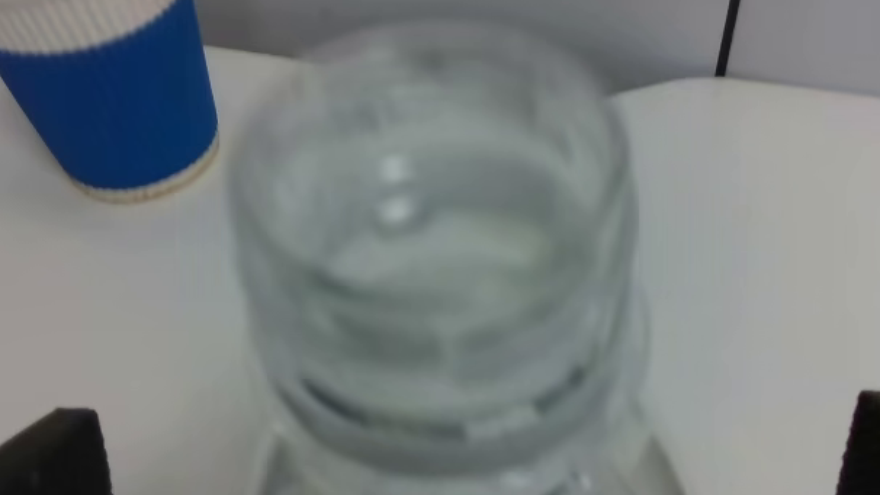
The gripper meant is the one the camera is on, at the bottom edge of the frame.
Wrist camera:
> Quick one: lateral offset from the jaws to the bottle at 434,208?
0.4 cm left
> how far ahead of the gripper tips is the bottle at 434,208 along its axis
21.6 cm
